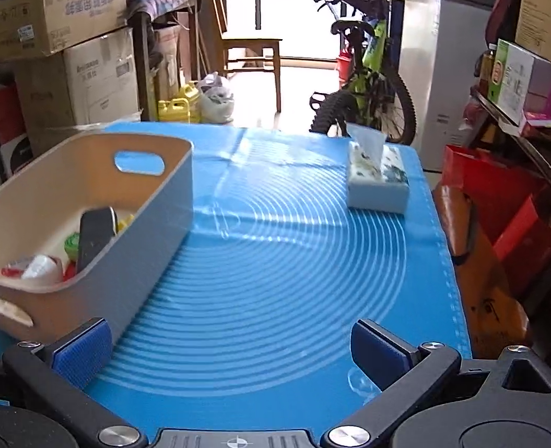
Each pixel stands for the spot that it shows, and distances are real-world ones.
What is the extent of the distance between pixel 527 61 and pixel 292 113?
150.9 centimetres

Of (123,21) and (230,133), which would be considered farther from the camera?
(123,21)

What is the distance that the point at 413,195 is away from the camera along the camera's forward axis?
2.031ft

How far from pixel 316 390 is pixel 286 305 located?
0.109 m

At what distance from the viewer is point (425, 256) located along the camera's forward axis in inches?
19.46

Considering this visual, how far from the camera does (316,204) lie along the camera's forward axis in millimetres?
584

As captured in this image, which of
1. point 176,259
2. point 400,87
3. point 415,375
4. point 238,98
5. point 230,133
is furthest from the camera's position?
point 238,98

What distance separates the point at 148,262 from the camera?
39.1 cm

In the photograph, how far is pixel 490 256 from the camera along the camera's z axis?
79.9cm

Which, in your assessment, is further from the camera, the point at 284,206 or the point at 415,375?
the point at 284,206

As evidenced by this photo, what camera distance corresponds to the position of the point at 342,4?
4.578 feet

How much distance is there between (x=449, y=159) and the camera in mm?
1197

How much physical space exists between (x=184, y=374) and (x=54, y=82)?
105.5cm

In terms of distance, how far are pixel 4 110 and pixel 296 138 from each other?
99.7 centimetres

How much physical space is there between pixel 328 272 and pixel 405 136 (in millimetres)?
1333

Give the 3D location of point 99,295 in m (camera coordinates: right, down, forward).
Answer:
(-0.148, 0.061, 0.304)

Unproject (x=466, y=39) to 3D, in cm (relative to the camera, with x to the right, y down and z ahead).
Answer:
(76.9, -72.3, 128.8)

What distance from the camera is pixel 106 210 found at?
1.500ft

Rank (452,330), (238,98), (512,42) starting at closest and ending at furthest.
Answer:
(452,330) → (512,42) → (238,98)

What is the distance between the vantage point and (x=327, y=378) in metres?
0.345

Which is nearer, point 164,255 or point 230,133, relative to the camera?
point 164,255

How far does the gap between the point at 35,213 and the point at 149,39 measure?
1.289 metres

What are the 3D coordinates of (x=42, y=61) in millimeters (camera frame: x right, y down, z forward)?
(-695, -504, 963)
